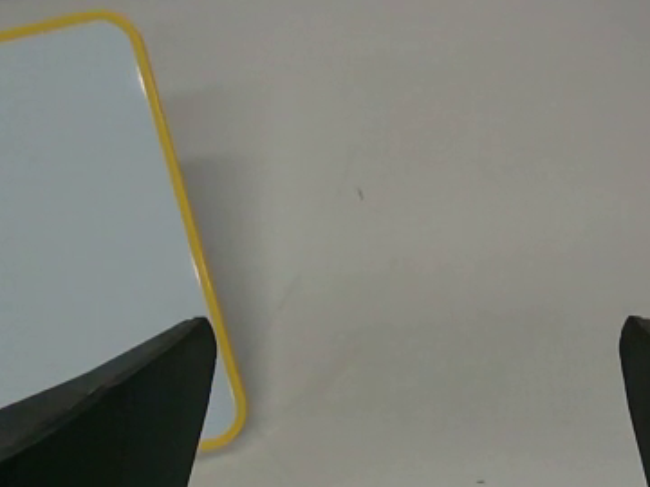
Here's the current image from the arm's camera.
Question: What is the distance that the fingertips are from the whiteboard at pixel (18,238), in cm?
Answer: 36 centimetres

